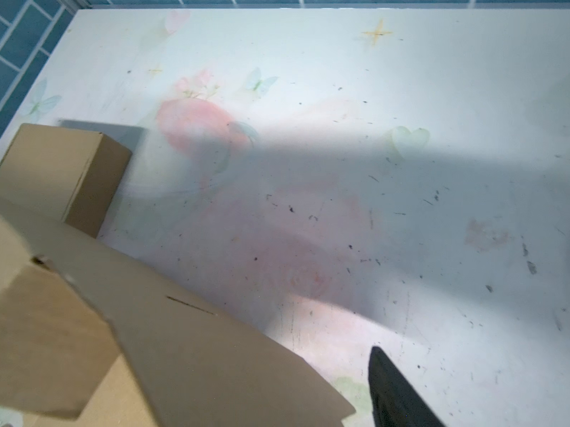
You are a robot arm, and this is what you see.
Query: Give the depth of the surface at column 10, row 60 relative to the camera. Answer in m. Reply in plain English.
Result: Close to 0.546 m.
Query: Give the depth of the surface at column 46, row 84 relative to the camera. Answer in m. Reply in plain English.
Result: Close to 0.511 m.
Query: Give the depth of the surface at column 537, row 331 relative to the camera. Answer in m. Reply in plain English.
Result: Close to 0.157 m.
Query: Give the depth of the surface at column 38, row 203 relative to the camera. Answer in m. Reply in plain English.
Result: Close to 0.330 m.
Query: Give the depth of the surface at column 477, row 120 relative to the camera. Answer in m. Reply in plain English.
Result: Close to 0.213 m.
Query: Give the depth of the surface at column 262, row 51 relative to the camera. Answer in m. Reply in plain English.
Result: Close to 0.334 m.
